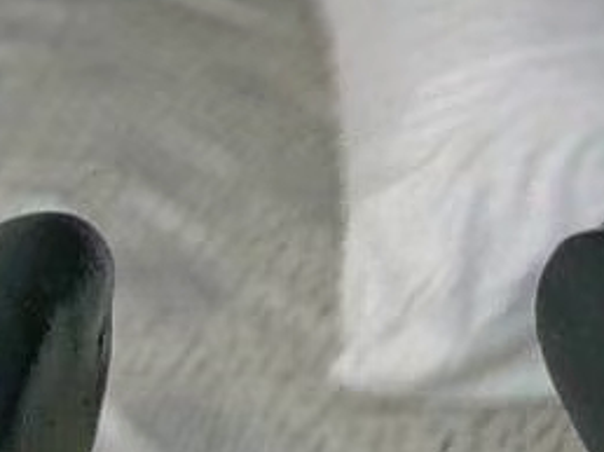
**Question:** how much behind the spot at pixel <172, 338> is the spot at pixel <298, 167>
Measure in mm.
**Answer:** 158

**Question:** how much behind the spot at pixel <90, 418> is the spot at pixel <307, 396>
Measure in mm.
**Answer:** 474

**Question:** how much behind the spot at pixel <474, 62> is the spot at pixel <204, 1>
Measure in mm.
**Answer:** 353

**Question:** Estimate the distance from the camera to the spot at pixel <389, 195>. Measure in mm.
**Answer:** 600

